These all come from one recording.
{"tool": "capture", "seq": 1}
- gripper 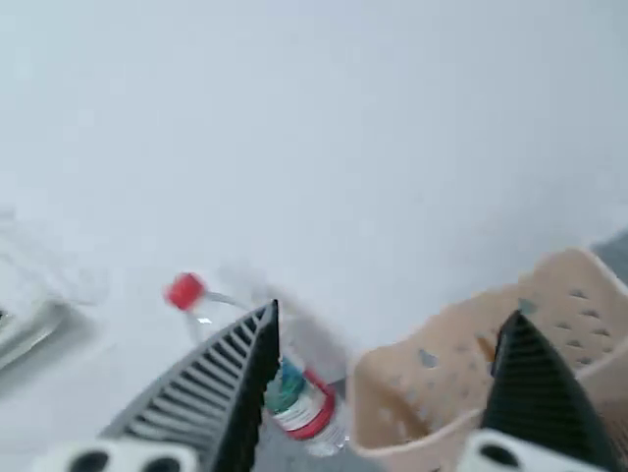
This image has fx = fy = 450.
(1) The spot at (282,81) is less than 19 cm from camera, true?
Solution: nope
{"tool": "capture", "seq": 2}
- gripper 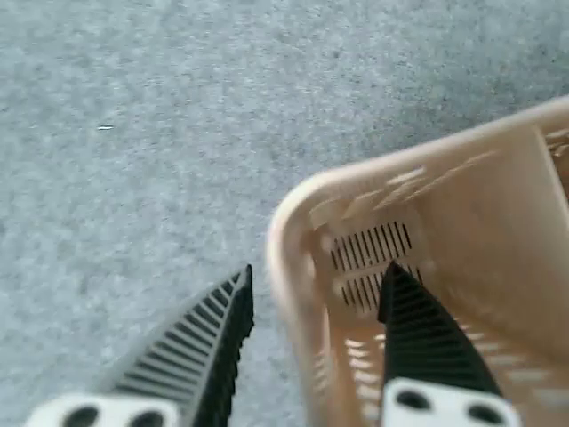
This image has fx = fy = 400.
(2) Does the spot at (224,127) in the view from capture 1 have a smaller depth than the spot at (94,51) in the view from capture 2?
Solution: nope
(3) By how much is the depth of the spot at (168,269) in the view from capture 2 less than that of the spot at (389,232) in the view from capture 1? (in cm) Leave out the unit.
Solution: 15.9
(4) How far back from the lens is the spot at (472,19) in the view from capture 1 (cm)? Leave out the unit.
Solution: 32.3
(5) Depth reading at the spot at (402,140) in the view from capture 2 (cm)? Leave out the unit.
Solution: 24.4
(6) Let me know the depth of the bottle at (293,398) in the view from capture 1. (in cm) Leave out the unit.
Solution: 39.9
